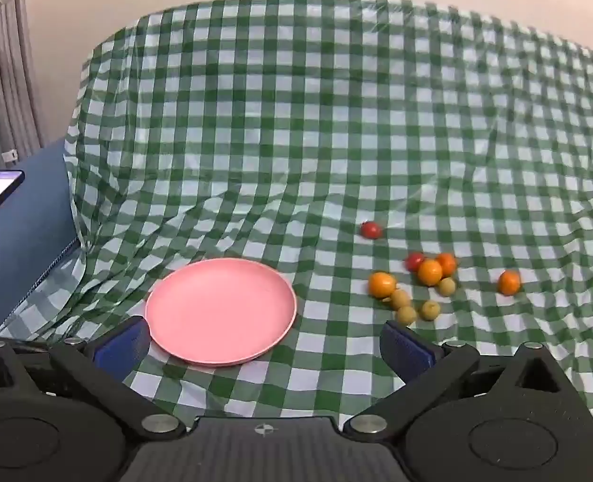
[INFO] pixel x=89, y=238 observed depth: 0.491 m
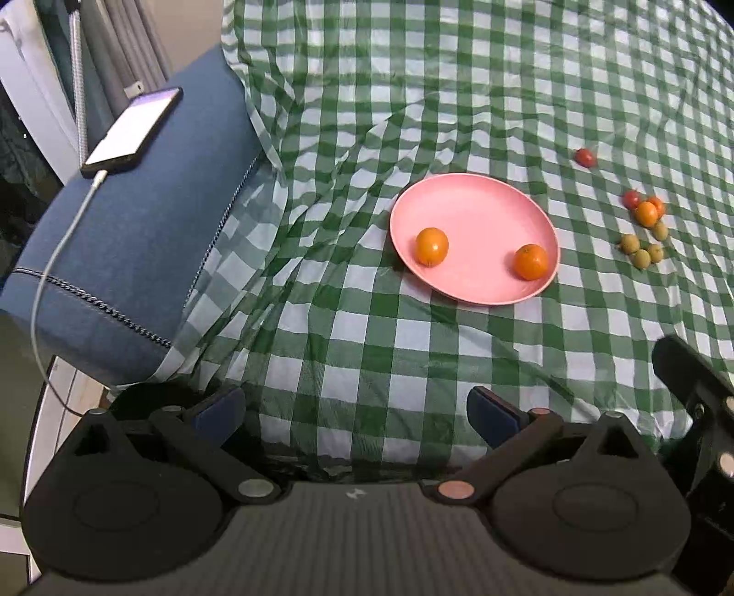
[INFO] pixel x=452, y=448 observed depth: 0.271 m
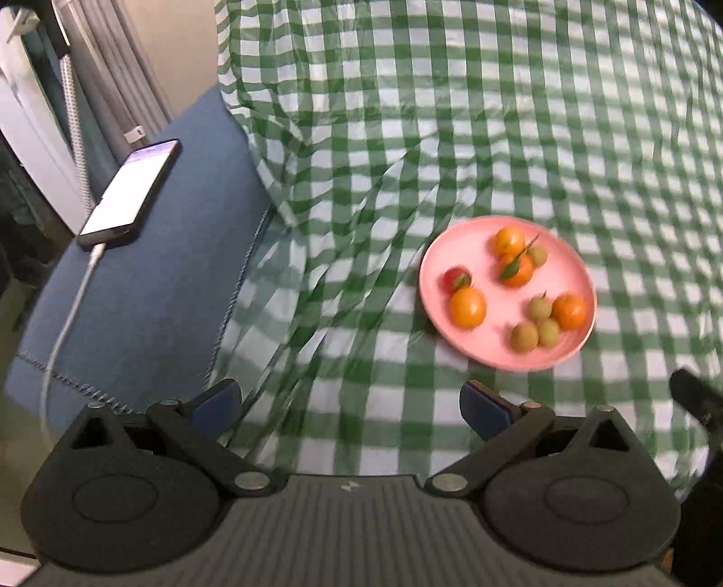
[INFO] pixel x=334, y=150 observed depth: 0.495 m
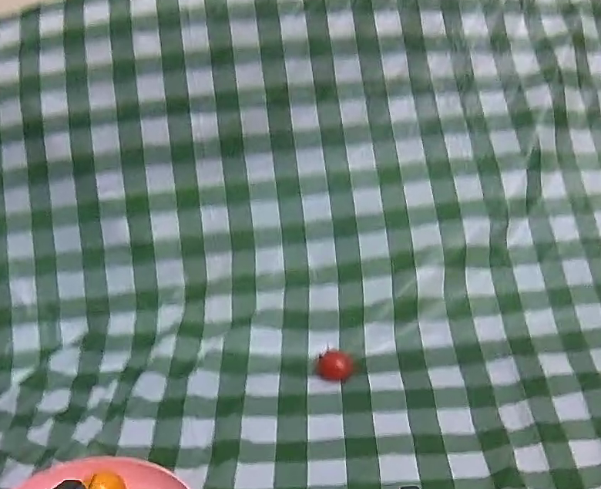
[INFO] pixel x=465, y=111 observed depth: 0.697 m
